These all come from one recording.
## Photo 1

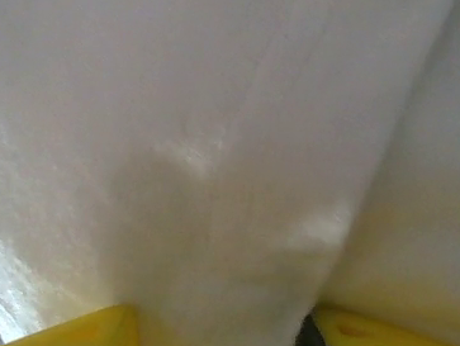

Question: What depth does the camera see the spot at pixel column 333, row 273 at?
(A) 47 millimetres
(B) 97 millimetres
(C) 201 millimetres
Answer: (B) 97 millimetres

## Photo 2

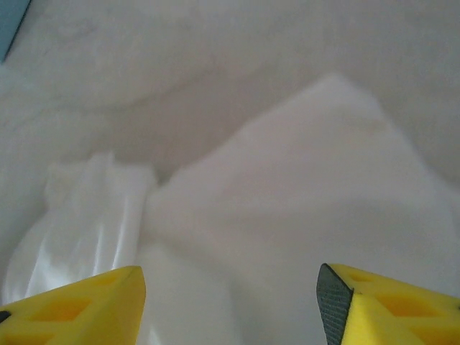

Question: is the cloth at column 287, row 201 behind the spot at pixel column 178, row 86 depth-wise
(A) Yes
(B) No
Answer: (B) No

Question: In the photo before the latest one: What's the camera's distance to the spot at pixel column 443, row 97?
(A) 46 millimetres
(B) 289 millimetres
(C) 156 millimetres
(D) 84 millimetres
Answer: (D) 84 millimetres

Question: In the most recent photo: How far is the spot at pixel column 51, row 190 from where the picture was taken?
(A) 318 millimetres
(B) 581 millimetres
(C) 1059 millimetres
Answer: (A) 318 millimetres

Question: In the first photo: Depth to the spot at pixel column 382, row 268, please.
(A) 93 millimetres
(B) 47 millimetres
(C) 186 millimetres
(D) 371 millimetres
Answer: (A) 93 millimetres

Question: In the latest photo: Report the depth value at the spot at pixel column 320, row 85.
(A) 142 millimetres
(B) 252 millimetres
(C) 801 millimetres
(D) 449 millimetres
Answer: (B) 252 millimetres

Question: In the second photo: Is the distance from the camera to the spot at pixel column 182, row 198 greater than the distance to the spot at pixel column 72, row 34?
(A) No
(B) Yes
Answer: (A) No

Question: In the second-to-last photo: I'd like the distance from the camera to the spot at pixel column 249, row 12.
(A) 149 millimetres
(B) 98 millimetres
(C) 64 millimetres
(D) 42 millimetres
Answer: (B) 98 millimetres

